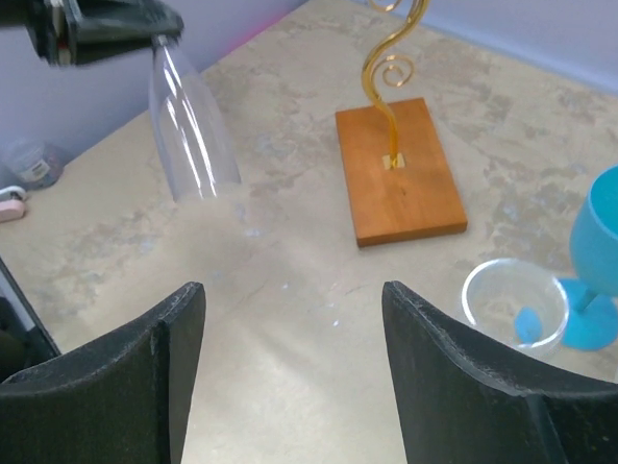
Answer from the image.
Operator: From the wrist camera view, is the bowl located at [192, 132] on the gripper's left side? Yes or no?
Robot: Yes.
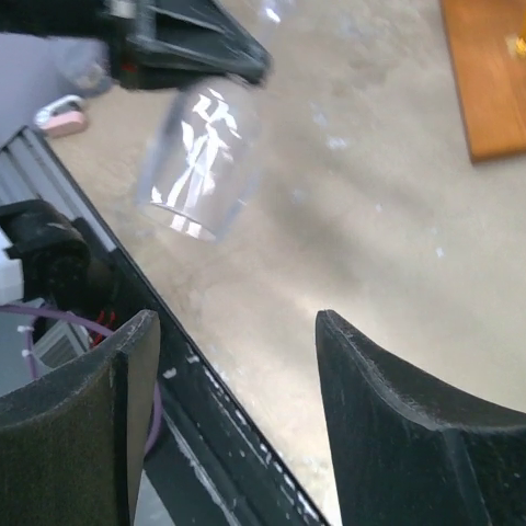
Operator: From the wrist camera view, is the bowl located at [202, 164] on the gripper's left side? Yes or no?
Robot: Yes.
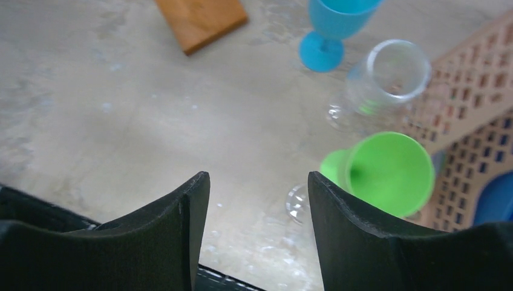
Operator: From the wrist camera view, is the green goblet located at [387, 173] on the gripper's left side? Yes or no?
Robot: No.
